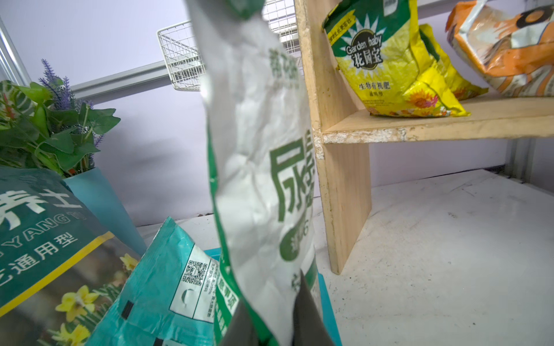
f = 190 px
**Question:** Of the two, the spot at pixel (104, 91) and the spot at pixel (431, 51), which is closest to the camera?
**Answer:** The spot at pixel (431, 51)

**Question:** In the actual world, the spot at pixel (383, 233) is how far from the spot at pixel (431, 51)? I need it in inches. Round it.
**Answer:** 12 inches

**Question:** Checking: how far is the spot at pixel (104, 91) from the spot at pixel (112, 238)? I need it in inches. Round it.
**Answer:** 18 inches

**Question:** closest to cam between the spot at pixel (93, 35) and the spot at pixel (112, 238)?
**Answer:** The spot at pixel (112, 238)

**Question:** I need to know: is the spot at pixel (101, 301) over 3 inches from the camera?
**Answer:** Yes

